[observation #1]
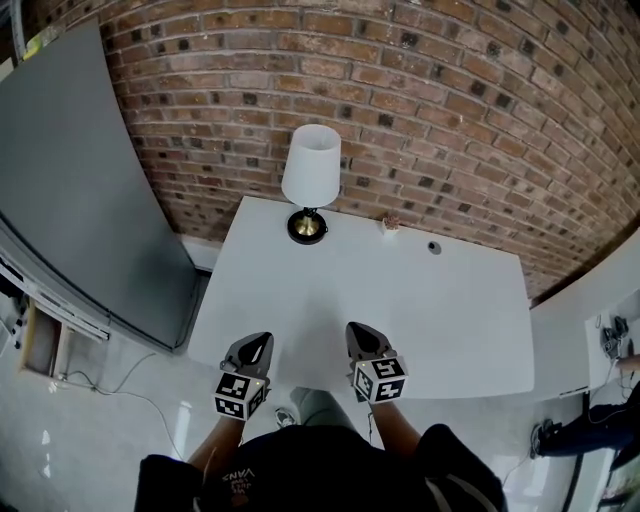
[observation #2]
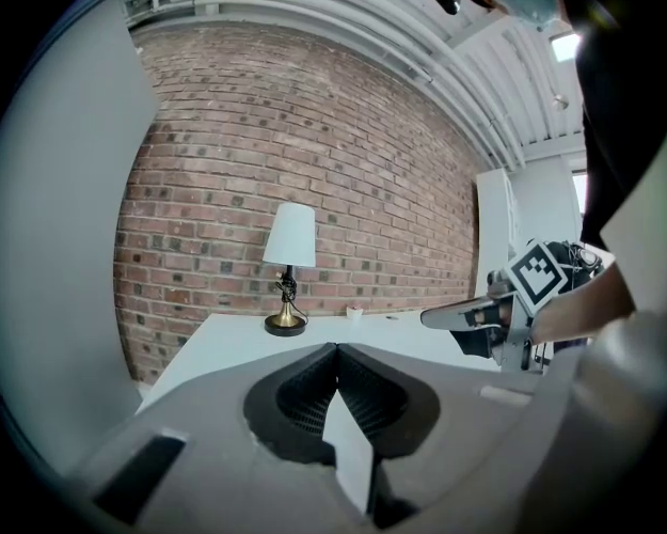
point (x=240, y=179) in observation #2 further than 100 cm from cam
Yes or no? no
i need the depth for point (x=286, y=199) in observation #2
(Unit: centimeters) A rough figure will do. roughly 57 cm
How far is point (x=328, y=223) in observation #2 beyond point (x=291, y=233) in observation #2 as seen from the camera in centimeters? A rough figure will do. roughly 21 cm
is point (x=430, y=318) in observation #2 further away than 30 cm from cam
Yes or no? no
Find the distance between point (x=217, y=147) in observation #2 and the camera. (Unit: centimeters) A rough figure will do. roughly 44 cm
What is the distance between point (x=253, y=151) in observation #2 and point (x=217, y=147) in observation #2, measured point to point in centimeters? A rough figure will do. roughly 14 cm
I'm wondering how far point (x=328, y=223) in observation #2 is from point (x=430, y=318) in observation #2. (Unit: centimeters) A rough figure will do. roughly 53 cm
